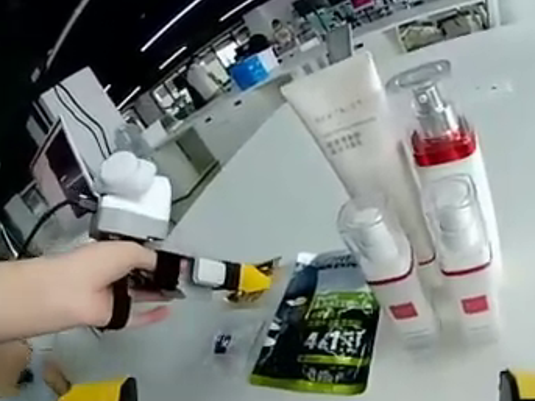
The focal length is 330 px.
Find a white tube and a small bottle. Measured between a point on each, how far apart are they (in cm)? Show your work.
White tube: pixel (342, 105), depth ~ 18.1 cm
Small bottle: pixel (373, 234), depth ~ 16.3 cm
Gap across the image ~ 7.7 cm
Depth gap = 18.1 - 16.3 = 1.8 cm
Straight-line distance = sqrt(gap across the image**2 + depth gap**2) = sqrt(7.7**2 + 1.8**2) = 7.9 cm
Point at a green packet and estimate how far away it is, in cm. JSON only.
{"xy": [317, 347], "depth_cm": 26.5}
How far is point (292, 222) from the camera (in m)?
0.455
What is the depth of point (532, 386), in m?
0.069
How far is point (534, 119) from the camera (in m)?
0.352
